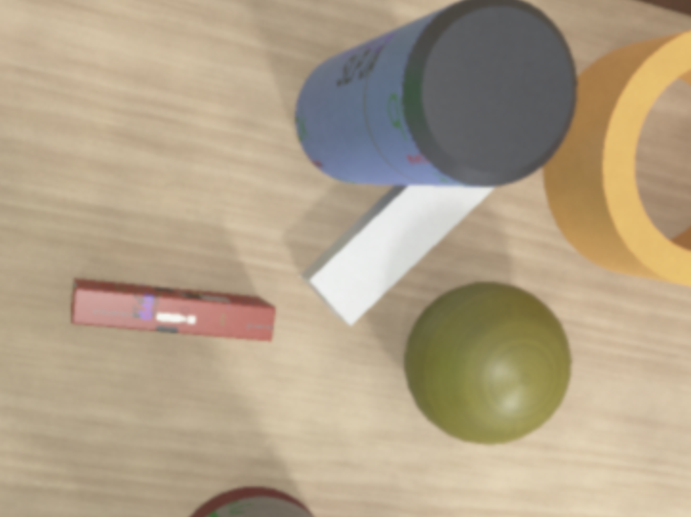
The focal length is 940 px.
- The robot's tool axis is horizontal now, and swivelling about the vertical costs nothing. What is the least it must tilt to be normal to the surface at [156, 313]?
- 90 deg.
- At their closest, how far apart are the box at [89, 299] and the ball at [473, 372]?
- 2.3 inches.
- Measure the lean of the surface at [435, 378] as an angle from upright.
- 29 deg.
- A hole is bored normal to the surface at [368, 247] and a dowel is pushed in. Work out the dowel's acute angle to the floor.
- 90 deg.
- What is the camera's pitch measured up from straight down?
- 17 deg.
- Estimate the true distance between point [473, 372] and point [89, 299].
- 5.7 inches.
